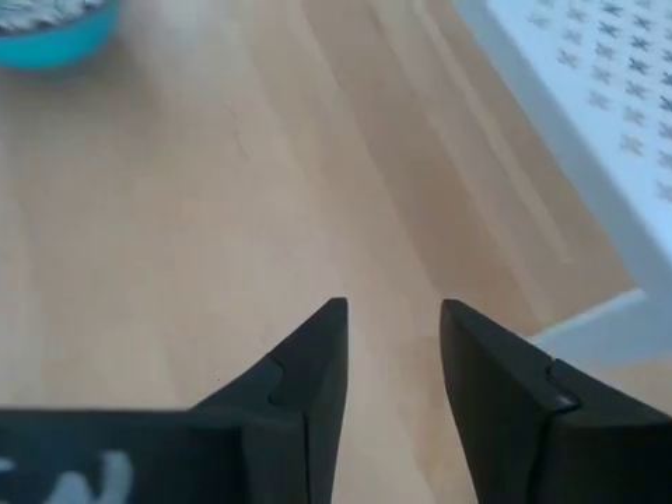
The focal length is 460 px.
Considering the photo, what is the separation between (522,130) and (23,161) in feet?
1.003

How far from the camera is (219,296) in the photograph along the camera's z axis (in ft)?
0.755

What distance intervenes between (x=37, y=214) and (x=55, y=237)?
1.6 cm

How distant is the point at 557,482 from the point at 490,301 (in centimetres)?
20.4

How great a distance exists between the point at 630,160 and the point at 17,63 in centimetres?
28.0

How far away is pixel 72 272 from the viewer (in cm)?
22.4

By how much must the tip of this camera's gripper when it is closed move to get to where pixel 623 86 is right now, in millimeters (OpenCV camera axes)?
(77, -71, 31)

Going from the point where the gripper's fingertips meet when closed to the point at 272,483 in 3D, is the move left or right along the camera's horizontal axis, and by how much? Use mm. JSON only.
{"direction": "left", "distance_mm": 20}

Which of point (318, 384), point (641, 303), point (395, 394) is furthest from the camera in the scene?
point (395, 394)

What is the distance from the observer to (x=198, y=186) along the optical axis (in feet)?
0.836

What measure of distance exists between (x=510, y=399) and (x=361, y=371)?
0.525 feet

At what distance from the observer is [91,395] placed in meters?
0.202

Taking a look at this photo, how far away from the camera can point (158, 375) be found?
0.210 meters

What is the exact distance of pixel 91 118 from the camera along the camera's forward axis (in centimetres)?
26.3

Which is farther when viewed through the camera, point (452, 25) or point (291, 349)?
point (452, 25)

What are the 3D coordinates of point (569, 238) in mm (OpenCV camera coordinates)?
(146, -8, 280)

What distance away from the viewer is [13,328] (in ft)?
0.687

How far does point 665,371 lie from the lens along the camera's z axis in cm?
25.1

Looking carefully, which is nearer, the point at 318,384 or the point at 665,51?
the point at 318,384

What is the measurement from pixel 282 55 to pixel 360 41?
0.196 feet

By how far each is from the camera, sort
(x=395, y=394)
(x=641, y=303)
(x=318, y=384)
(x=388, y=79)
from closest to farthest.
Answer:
(x=318, y=384) → (x=641, y=303) → (x=395, y=394) → (x=388, y=79)

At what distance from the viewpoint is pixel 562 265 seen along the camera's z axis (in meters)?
0.270

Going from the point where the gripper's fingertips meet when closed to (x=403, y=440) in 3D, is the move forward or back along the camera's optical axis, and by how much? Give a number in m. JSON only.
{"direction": "forward", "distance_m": 0.105}

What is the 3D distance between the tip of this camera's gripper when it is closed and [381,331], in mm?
129

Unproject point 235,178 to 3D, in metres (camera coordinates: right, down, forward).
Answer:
(-0.057, -0.042, 0.261)

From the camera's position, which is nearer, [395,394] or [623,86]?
[623,86]

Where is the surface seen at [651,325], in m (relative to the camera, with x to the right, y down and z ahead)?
(0.091, 0.021, 0.127)
